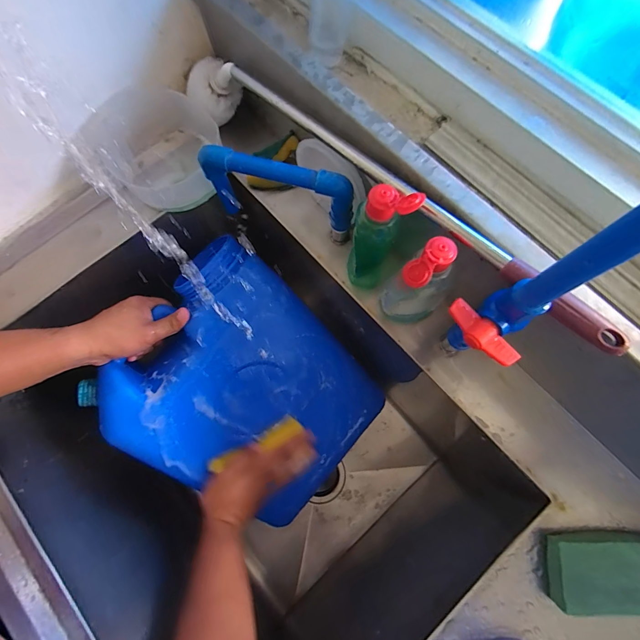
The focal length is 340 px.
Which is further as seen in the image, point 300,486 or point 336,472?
point 336,472

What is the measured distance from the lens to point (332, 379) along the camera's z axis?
575mm

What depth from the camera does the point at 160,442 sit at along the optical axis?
45.9 cm

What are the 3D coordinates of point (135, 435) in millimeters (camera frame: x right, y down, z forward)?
(-243, 152, 442)

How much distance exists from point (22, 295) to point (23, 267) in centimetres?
4.7

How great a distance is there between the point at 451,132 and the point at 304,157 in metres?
0.164

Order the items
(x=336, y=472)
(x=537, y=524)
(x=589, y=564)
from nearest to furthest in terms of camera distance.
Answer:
(x=589, y=564), (x=537, y=524), (x=336, y=472)

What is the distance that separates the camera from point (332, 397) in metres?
0.578

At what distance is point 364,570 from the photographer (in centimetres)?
65.5

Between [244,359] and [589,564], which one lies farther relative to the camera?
[244,359]

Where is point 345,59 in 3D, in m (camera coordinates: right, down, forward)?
(0.030, -0.305, 0.394)

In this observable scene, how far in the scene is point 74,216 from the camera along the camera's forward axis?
483 mm

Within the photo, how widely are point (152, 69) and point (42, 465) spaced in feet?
1.793

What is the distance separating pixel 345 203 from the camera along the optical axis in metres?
0.381

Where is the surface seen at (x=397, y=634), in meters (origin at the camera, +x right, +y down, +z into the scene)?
(0.087, 0.353, 0.377)

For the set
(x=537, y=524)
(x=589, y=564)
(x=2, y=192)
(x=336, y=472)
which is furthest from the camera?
(x=336, y=472)

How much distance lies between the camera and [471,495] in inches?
26.07

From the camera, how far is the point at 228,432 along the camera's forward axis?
510 millimetres

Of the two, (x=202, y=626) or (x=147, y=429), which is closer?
(x=202, y=626)

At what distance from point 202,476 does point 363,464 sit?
1.254ft

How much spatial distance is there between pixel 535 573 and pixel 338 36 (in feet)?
2.027

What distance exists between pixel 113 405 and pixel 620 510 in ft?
2.023

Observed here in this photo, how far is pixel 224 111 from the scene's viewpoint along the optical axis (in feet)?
1.561
